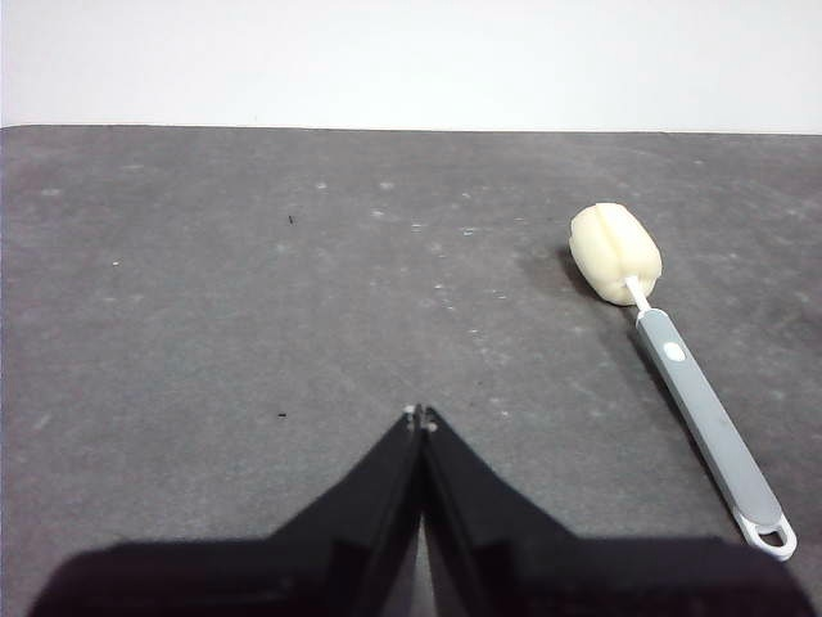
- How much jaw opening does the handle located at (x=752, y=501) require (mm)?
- 19 millimetres
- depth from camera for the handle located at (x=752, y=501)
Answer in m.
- 0.260 metres
